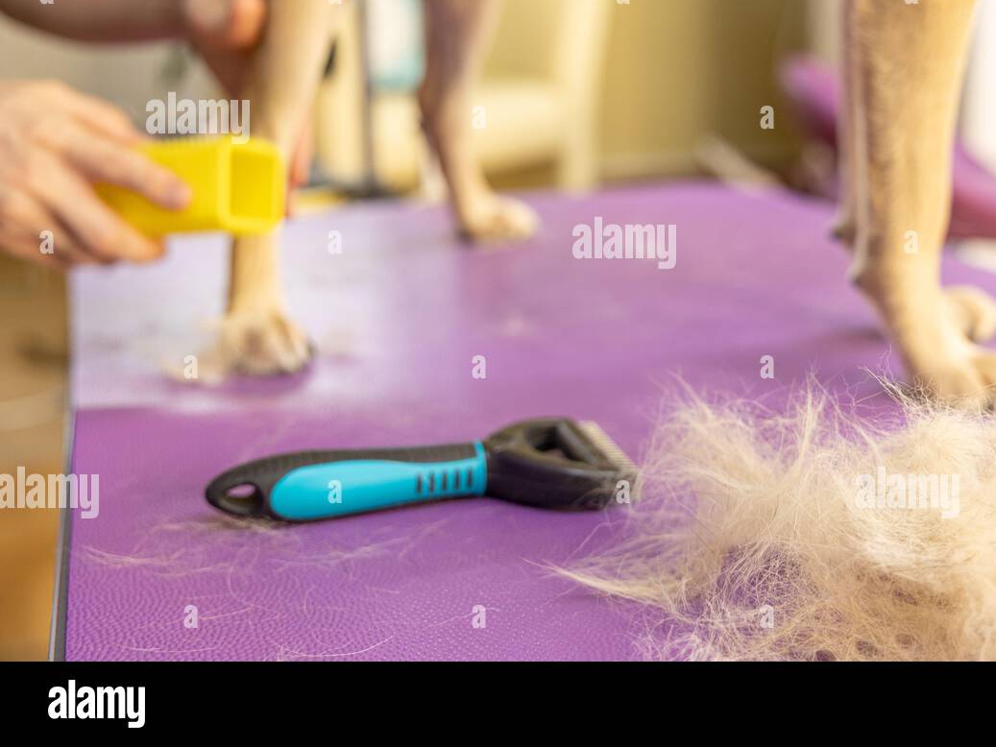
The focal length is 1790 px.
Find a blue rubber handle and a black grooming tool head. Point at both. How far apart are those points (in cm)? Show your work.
Blue rubber handle: pixel (373, 486), depth ≈ 75.8 cm
Black grooming tool head: pixel (558, 465), depth ≈ 76.8 cm
Offset across the image ≈ 7.9 cm
Depth offset = 76.8 − 75.8 = 1.0 cm
Distance = √(offset across the image² + depth offset²) = √(7.9² + 1.0²) = 8.0 cm
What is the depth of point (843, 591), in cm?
66.4
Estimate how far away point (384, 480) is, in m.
0.758
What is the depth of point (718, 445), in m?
0.740
